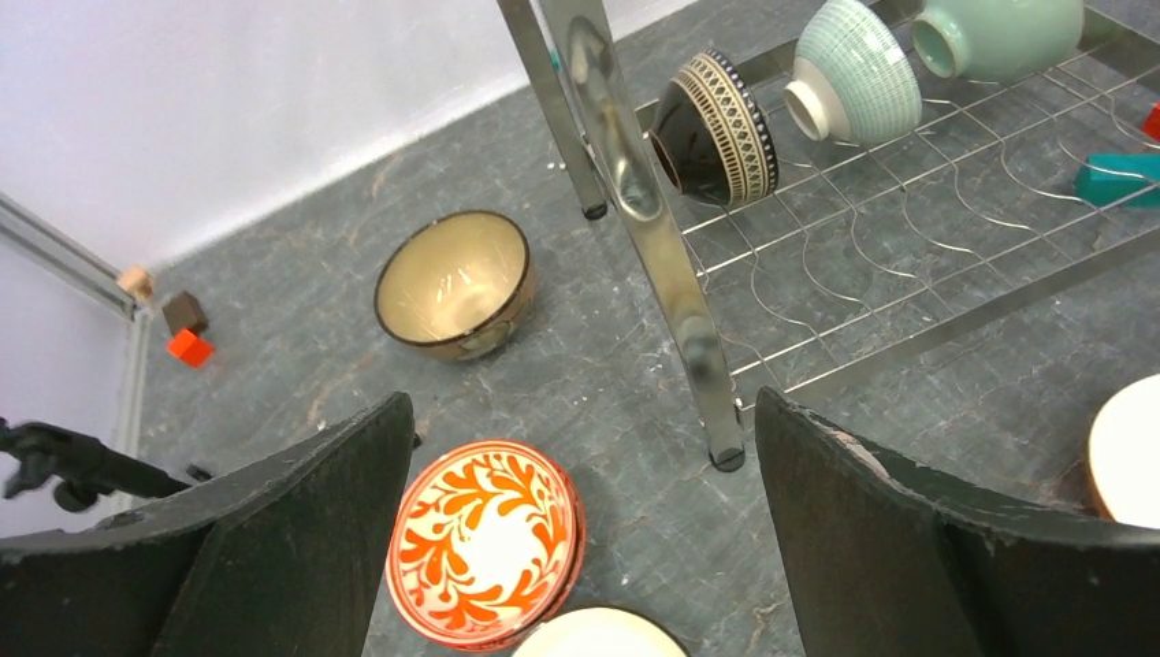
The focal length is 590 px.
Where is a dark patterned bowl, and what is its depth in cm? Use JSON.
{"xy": [710, 136], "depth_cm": 38.3}
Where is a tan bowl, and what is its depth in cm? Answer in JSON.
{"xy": [457, 279], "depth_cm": 50.4}
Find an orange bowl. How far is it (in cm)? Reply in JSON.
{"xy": [484, 550], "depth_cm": 37.3}
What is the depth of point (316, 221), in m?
0.65
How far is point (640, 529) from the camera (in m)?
0.38
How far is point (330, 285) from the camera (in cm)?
58.8
